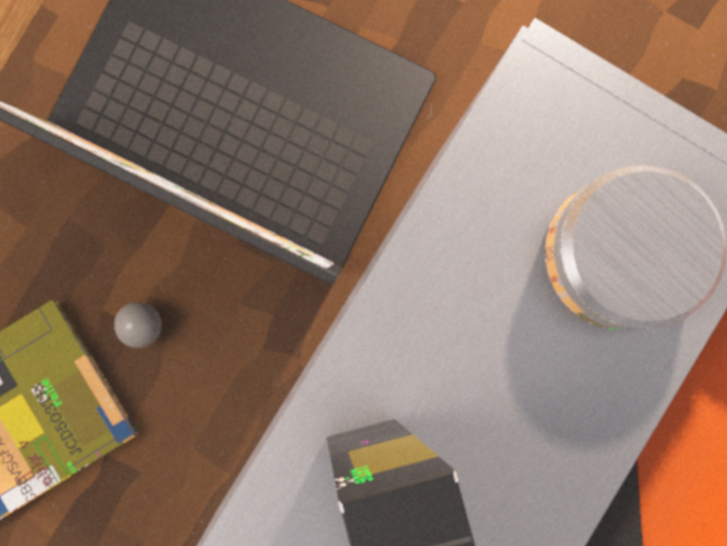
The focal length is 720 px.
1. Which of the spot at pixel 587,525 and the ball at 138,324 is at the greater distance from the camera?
The ball at 138,324
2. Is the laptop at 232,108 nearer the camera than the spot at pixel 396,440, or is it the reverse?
The spot at pixel 396,440
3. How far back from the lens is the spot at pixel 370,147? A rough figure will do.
70 centimeters
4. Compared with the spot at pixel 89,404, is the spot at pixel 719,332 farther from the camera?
No
